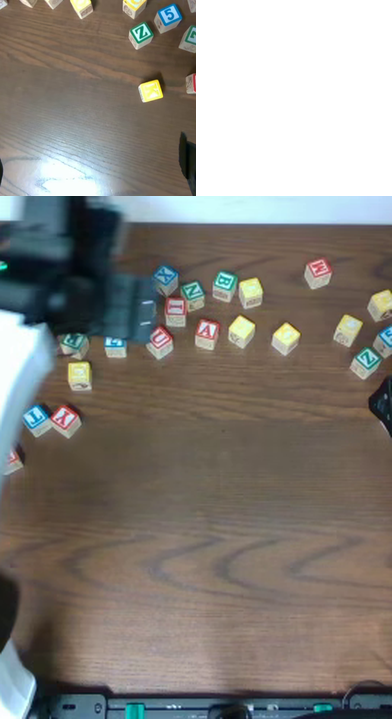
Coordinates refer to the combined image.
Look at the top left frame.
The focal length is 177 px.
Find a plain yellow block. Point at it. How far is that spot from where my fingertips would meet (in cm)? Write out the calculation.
Where the fingertips would meet: at (84, 162), depth: about 9.5 cm
Plain yellow block: at (150, 90), depth: about 28.6 cm
Forward = object depth - fingertip depth = 28.6 - 9.5 = 19.1 cm
Right of the fingertips: about 10.7 cm
Down from the fingertips: about -4.5 cm
Straight-line distance = sqrt(forward^2 + right^2 + down^2) = sqrt(19.1^2 + 10.7^2 + (-4.5)^2) = 22.4 cm
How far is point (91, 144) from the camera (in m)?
0.330
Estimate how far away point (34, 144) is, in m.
0.352
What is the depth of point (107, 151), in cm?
32.4
